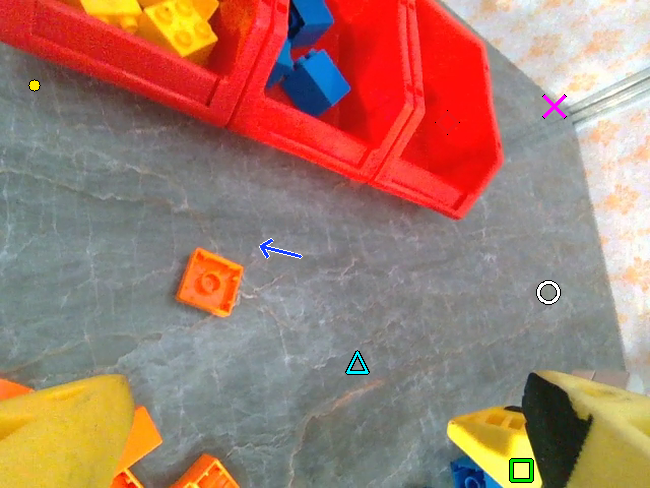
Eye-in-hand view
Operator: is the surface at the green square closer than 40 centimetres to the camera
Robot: Yep.
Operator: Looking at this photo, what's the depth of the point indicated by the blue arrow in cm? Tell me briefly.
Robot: Approximately 27.8 centimetres.
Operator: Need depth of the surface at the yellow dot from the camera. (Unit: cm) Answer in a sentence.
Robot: Its depth is about 21.7 centimetres.
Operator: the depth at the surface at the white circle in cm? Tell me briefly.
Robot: Looks like 52.1 centimetres.
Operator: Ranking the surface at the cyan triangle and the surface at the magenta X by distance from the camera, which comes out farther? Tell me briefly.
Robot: The surface at the magenta X, I'd say.
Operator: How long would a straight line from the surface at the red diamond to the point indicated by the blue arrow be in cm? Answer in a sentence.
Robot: I get 25.4 centimetres.
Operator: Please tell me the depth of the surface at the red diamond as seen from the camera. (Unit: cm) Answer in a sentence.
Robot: It's roughly 41.3 centimetres from the lens.
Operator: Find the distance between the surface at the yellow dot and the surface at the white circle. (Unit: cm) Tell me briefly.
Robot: About 56.9 centimetres, straight-line.
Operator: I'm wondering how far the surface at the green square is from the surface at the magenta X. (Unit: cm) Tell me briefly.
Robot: Just about 71.1 centimetres.
